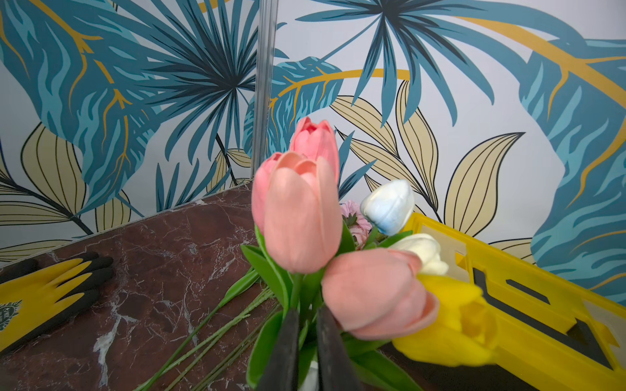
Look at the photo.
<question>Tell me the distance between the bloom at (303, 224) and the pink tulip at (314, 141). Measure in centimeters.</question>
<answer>Just about 6.3 cm.</answer>
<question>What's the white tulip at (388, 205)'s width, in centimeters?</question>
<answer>My estimate is 3.9 cm.</answer>
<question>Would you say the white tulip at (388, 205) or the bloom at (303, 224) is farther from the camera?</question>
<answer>The farther one is the white tulip.</answer>
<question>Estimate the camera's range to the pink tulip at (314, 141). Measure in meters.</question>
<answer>Around 0.128 m.</answer>
